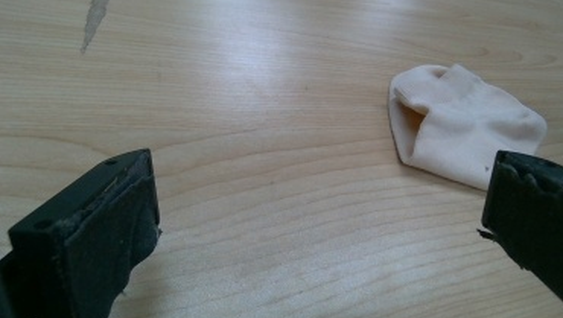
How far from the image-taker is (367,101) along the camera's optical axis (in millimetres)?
195

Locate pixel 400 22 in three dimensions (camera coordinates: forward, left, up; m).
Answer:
(0.276, -0.101, 0.116)

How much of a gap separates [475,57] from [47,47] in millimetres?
298

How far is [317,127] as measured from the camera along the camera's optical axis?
170 millimetres

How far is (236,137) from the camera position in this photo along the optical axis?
15.3 centimetres

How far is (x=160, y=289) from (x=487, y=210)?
0.323 feet

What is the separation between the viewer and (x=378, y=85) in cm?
20.8

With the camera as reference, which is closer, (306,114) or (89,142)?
(89,142)

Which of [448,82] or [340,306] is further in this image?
[448,82]

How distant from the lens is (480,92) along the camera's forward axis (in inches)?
8.03

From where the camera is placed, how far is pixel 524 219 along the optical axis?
74 millimetres

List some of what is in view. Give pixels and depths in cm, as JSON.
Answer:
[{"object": "sock", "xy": [463, 128], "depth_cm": 17.3}]

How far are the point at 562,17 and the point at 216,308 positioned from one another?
538 millimetres

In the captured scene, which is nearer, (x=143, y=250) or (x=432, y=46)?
(x=143, y=250)

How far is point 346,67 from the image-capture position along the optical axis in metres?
0.211

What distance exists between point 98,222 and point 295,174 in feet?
0.311

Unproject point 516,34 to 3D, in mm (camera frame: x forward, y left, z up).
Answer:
(330, -241, 128)

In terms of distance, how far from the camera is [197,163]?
0.453 feet
